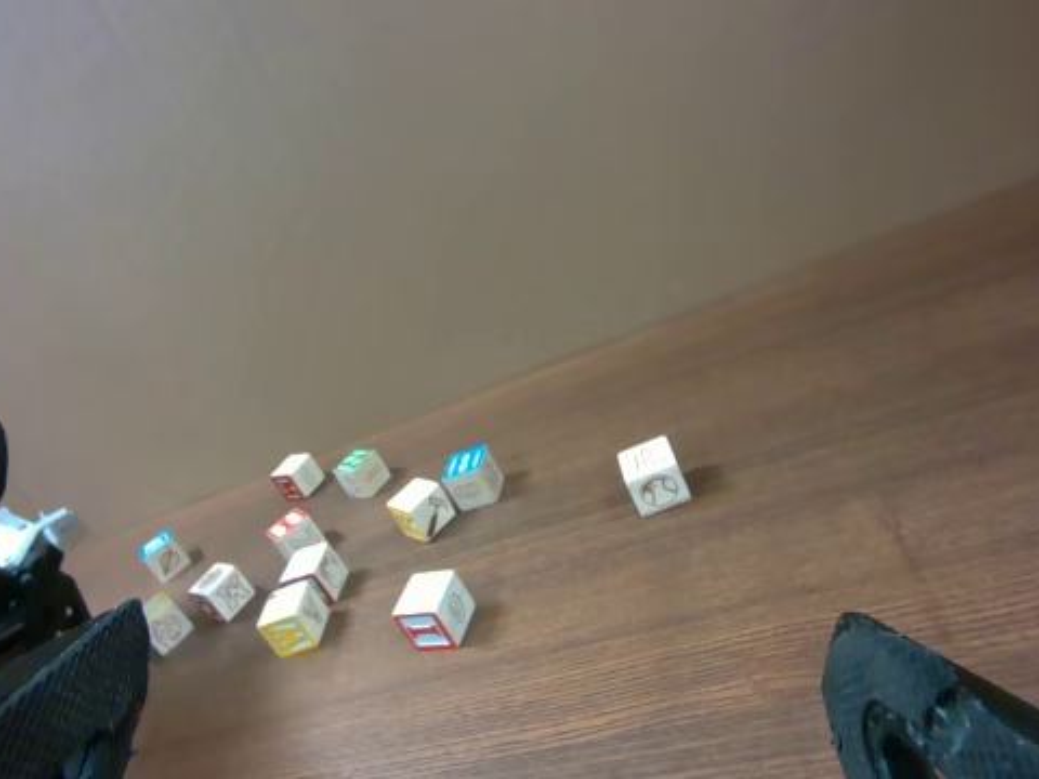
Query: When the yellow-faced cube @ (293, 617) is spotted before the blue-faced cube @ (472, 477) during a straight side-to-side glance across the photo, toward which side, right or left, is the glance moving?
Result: right
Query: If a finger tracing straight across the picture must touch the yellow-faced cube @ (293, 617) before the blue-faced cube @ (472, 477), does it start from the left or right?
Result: left
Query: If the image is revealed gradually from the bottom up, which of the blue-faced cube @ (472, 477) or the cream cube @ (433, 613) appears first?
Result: the cream cube
